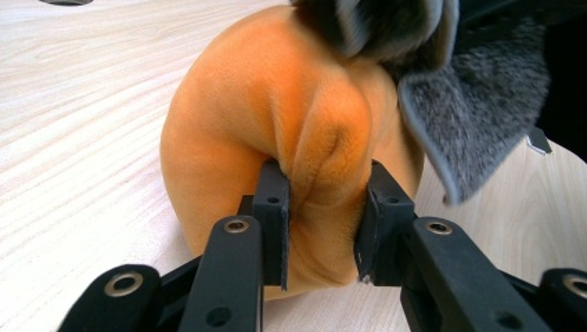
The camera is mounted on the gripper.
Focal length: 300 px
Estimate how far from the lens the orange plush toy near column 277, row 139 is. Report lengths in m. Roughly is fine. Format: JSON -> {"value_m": 0.08}
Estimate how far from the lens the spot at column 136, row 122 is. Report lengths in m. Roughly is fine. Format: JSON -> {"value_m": 0.20}
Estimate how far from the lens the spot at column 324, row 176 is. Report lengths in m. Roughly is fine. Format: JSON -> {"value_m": 0.08}
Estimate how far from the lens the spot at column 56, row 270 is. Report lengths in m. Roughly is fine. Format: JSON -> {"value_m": 0.13}
